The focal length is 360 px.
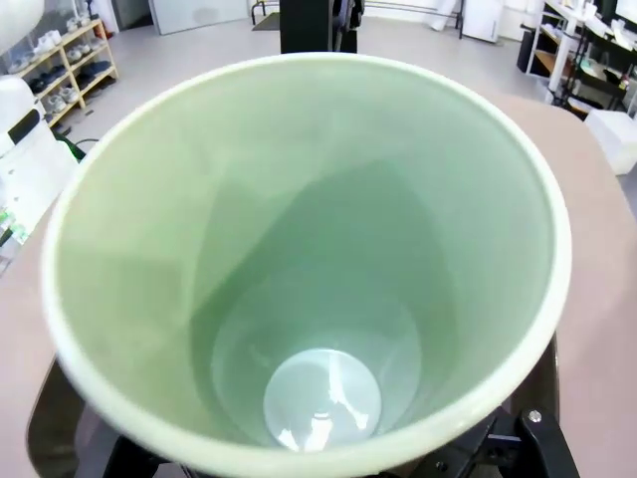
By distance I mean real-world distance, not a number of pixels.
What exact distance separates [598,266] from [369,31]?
3334mm

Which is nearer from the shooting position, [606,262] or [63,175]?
[606,262]

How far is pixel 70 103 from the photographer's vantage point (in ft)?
7.125

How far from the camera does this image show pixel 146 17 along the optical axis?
377.9 centimetres

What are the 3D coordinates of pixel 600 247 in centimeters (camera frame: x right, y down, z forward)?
(22.4, 0.0, 23.1)

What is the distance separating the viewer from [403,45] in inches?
104.82

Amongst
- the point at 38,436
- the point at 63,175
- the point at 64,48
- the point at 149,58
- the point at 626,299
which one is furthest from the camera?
the point at 149,58

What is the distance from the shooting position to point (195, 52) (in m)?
2.713

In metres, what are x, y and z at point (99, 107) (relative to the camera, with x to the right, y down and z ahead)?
(-1.726, -1.082, 2.261)

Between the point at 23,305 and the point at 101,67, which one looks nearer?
the point at 23,305

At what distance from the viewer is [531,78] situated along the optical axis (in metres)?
2.317

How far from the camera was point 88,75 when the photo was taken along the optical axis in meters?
2.357

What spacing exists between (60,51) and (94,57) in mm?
510

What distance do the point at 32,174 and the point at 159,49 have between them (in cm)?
333.1

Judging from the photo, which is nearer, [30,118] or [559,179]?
[559,179]

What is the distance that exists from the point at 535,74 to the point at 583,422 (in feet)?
9.982

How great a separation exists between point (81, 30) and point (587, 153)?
3177mm

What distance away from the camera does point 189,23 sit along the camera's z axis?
316.1 cm

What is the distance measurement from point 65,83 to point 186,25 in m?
1.612

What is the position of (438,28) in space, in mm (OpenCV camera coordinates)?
(1115, -2120, 2927)

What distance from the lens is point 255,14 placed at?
3.186m

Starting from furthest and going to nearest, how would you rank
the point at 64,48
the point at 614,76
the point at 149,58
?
1. the point at 149,58
2. the point at 64,48
3. the point at 614,76

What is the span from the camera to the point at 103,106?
2257 millimetres
